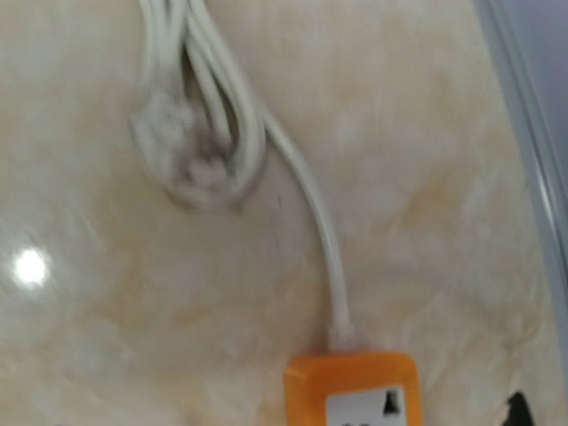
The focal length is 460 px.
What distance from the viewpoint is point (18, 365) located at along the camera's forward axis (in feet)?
0.558

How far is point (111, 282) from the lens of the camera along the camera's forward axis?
188 millimetres

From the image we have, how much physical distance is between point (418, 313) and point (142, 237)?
0.444 ft

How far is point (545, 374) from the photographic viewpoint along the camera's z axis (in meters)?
0.230

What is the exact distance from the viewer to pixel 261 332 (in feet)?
0.652

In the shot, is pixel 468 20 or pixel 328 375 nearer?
pixel 328 375

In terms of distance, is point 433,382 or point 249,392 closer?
point 249,392

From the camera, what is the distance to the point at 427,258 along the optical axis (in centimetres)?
22.8

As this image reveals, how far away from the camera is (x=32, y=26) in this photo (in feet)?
0.683

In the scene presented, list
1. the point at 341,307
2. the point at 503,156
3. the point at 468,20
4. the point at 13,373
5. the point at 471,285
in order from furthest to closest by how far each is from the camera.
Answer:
the point at 468,20 → the point at 503,156 → the point at 471,285 → the point at 341,307 → the point at 13,373

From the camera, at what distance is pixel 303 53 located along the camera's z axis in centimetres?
24.1

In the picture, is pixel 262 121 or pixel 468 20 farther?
pixel 468 20

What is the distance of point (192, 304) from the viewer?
195 mm

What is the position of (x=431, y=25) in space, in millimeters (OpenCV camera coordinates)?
(93, -117, 270)

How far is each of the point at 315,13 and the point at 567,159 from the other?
0.183 m

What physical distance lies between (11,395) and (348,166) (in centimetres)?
18.6

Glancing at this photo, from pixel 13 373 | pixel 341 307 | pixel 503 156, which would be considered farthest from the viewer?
pixel 503 156

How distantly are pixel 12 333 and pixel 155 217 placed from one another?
0.079 meters

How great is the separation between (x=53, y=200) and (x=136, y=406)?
9.5cm

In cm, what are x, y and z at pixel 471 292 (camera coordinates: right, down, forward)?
(9.8, 4.1, 22.9)

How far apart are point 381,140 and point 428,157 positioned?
0.028m

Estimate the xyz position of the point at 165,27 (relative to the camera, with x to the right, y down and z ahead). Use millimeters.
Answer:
(-55, -86, 202)

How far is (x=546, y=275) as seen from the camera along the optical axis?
24.5 centimetres
